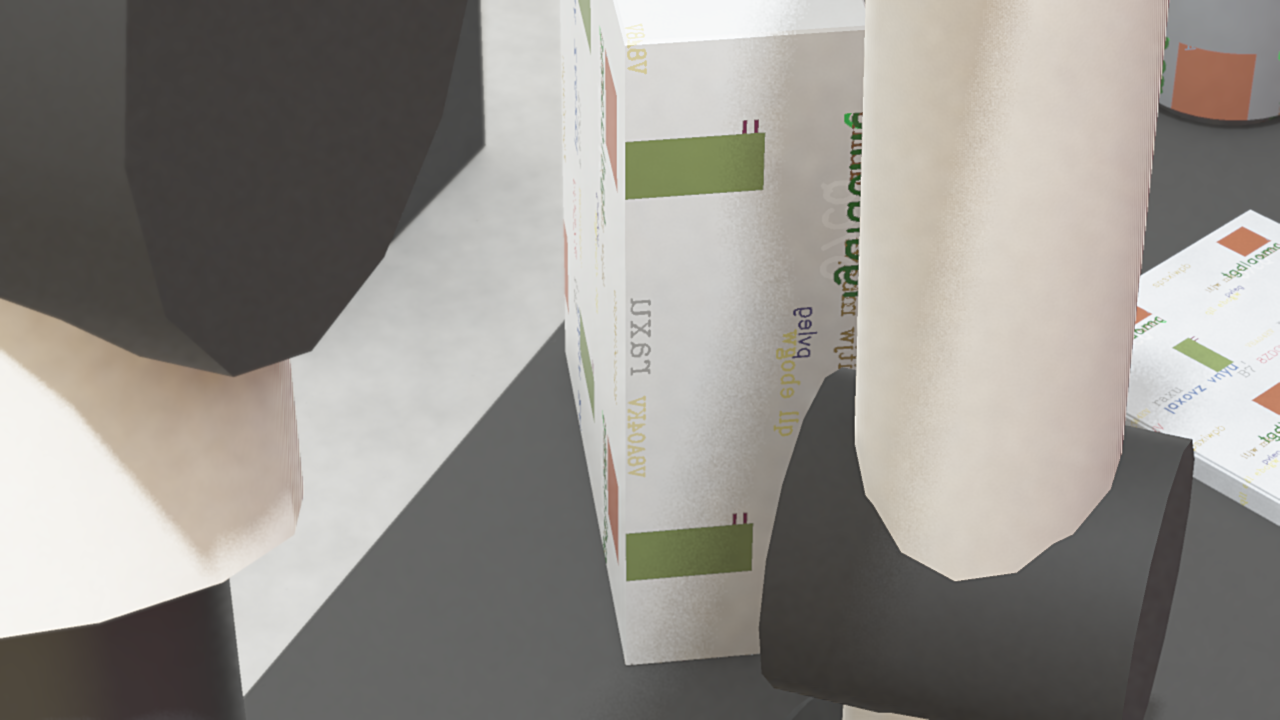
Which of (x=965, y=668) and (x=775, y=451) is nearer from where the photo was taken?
(x=965, y=668)

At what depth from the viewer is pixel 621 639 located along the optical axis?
34.92 inches

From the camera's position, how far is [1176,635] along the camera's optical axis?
89.2 centimetres

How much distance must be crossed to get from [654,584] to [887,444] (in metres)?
0.183

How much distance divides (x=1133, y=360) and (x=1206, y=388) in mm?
27

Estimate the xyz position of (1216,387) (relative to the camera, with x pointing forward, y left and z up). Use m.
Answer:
(0.978, -0.191, -0.009)

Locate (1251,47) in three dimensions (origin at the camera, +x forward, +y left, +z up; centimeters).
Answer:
(110.4, -22.8, 11.7)

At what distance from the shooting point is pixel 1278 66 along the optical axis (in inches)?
43.77

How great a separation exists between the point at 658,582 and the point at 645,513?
0.026 meters

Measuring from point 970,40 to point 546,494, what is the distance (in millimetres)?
371

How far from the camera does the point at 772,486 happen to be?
2.778 feet

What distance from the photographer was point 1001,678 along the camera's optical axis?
70.8cm

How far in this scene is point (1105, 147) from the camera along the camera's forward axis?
2.052 ft

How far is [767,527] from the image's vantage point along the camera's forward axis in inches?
33.68

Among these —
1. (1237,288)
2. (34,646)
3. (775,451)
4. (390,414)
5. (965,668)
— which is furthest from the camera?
(390,414)

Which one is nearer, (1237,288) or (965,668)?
(965,668)

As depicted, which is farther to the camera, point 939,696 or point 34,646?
point 939,696

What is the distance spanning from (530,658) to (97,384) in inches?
23.77

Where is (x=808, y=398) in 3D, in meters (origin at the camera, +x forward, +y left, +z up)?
(0.830, -0.047, -0.011)

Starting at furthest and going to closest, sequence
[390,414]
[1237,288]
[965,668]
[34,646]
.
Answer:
1. [390,414]
2. [1237,288]
3. [965,668]
4. [34,646]

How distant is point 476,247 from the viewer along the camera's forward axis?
2.705 metres

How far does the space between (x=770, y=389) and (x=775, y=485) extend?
34 millimetres

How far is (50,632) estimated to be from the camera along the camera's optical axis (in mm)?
298
